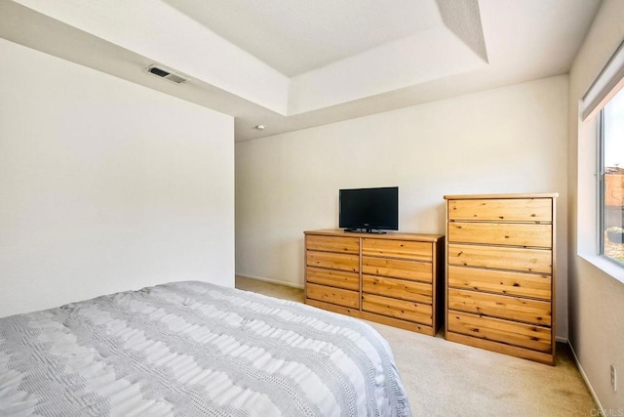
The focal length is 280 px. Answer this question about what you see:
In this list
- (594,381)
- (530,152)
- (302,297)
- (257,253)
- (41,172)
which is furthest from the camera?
(257,253)

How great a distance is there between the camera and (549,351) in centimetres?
226

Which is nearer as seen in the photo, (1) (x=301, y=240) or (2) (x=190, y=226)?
(2) (x=190, y=226)

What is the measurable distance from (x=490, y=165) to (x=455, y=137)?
48 cm

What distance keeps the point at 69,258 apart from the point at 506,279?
3711 millimetres

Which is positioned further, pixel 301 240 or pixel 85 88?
pixel 301 240

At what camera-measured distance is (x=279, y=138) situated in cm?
466

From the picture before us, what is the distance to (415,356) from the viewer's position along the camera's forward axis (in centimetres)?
239

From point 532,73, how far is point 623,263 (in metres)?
1.83

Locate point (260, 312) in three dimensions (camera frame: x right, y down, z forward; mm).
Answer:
(-281, 567, 1547)

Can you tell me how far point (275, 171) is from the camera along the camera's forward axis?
4707mm

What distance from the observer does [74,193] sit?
7.88 ft

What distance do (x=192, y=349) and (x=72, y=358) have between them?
44 centimetres

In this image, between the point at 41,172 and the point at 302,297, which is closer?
the point at 41,172

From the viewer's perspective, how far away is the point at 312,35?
267 cm

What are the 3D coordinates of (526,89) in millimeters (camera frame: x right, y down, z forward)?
(2124, -1175, 2785)

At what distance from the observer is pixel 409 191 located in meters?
3.43

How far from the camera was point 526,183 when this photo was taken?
9.14ft

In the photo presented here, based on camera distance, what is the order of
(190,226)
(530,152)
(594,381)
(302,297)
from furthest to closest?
(302,297), (190,226), (530,152), (594,381)

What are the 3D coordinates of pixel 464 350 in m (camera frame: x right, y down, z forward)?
(1.35, 1.25, 2.50)

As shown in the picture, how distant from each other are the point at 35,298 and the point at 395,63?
147 inches

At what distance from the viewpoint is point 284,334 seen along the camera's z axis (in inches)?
50.5

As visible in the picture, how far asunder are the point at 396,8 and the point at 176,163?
2641 millimetres
